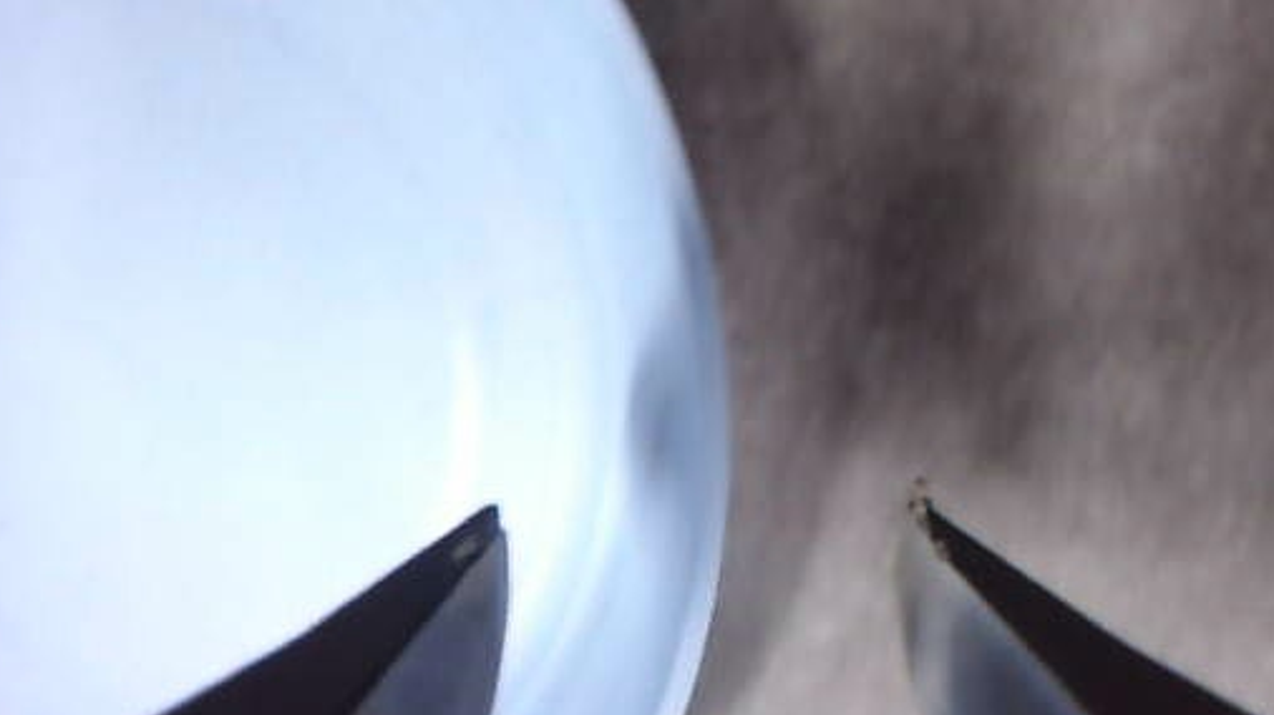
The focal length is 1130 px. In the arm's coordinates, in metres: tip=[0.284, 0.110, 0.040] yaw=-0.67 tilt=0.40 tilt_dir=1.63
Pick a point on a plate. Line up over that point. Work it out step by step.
Plate: pixel (295, 245)
Going straight down, the gripper lands at: (732, 567)
Gap right in the image: about -0.070 m
Gap up in the image: about 0.035 m
Image right, in the arm's axes = (cos(yaw), sin(yaw)) = (cos(-0.67), sin(-0.67)) = (0.784, -0.621)
Image up, in the arm's axes = (-sin(yaw), cos(yaw)) = (0.621, 0.784)
Move = gap right * image right + gap up * image up = -0.070 * (0.784, -0.621) + 0.035 * (0.621, 0.784) = (-0.033, 0.071) m
New position = tip + move = (0.284, 0.110) + (-0.033, 0.071) = (0.251, 0.181) m
Length of the move = sqrt((-0.033)^2 + 0.071^2) = 0.078 m
Already lined up (within 0.02 m)? 0.078 >= 0.02, so no
